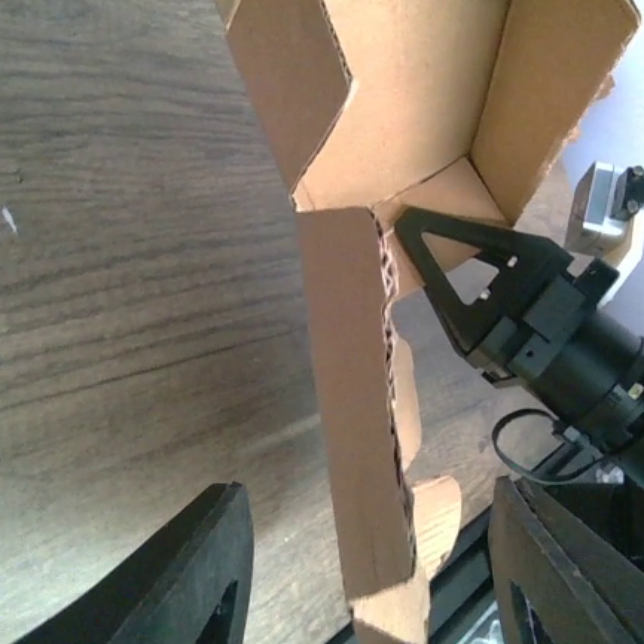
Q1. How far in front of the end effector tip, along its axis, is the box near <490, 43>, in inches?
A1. 7 in from the fingertips.

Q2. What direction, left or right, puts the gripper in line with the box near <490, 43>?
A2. Right for the box near <490, 43>.

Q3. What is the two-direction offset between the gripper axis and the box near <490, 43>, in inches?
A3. Move 2 in to the right and 3 in up.

